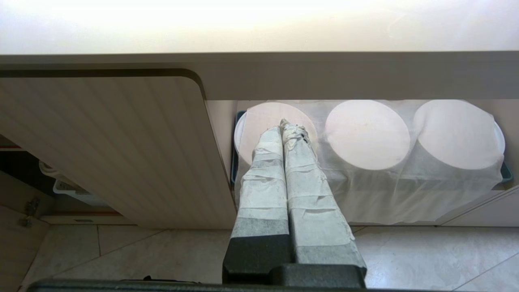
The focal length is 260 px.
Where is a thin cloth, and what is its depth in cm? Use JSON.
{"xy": [366, 134], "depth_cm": 75.5}
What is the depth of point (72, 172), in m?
0.616
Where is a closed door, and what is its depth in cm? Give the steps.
Location: (121, 149)
Edge pixels: (25, 149), (219, 153)
Apparent size = sqrt((219 - 25)^2 + (153 - 149)^2) = 194 px
True size: about 39.5 cm
Distance from the camera = focal length * true size / apparent size = 260 * 39.5 / 194 = 52.9 cm
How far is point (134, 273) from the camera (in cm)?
101.7
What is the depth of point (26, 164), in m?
1.032
